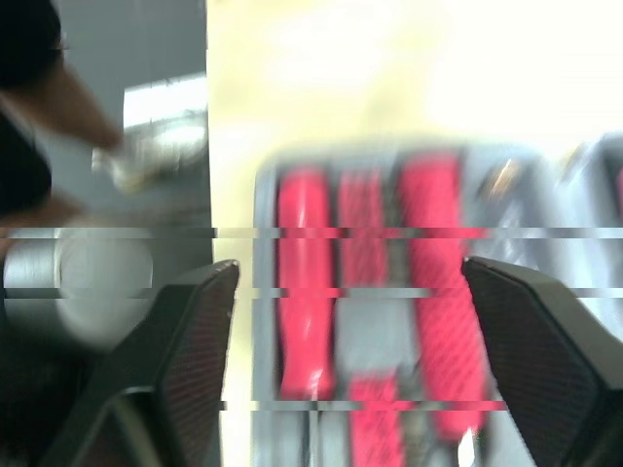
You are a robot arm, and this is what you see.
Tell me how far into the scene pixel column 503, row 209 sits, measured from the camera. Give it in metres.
That's 0.153 m.
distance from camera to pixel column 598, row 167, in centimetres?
I'd say 15.1 cm.
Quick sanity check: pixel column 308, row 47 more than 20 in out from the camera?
nope
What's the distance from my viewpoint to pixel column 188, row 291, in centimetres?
About 7.4 cm from the camera.
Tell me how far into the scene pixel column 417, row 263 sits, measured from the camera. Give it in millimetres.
About 150 mm.
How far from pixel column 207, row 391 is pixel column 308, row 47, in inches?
Roughly 7.3 in in a straight line.
